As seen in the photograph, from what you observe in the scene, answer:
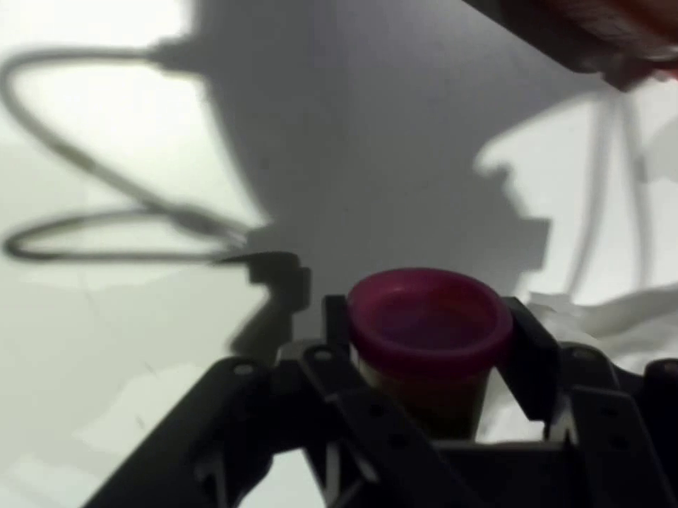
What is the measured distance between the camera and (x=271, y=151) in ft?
0.777

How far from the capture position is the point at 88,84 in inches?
8.33

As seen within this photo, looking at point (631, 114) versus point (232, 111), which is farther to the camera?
point (631, 114)

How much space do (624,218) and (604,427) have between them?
230 millimetres

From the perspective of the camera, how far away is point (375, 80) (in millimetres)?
234

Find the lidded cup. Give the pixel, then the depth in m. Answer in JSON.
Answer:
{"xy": [428, 331], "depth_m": 0.151}

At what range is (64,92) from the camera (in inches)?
8.30

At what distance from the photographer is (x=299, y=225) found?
254 mm

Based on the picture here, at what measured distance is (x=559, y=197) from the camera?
276 millimetres

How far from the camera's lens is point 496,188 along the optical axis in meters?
0.267

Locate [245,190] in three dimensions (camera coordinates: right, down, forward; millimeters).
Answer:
(-44, -30, 242)

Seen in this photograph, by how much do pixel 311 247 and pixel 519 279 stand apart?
0.120m

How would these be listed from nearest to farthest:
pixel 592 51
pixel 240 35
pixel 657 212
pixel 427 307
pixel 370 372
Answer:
pixel 370 372 → pixel 427 307 → pixel 240 35 → pixel 592 51 → pixel 657 212

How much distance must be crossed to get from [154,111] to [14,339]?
131 millimetres

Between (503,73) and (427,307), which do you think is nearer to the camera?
(427,307)

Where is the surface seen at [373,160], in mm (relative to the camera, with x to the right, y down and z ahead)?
(16, -45, 248)

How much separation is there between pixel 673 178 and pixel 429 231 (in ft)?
0.453

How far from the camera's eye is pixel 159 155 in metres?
0.228
